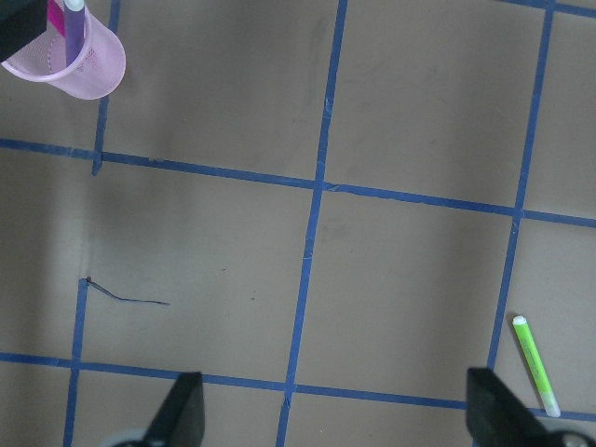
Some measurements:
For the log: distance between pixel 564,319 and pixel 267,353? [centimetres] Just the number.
36.2
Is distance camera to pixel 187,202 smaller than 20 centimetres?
Nope
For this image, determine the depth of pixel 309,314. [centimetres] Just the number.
50.6
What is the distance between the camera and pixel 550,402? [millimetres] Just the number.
522
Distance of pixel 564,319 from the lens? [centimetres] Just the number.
52.5
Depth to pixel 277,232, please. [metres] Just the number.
0.496
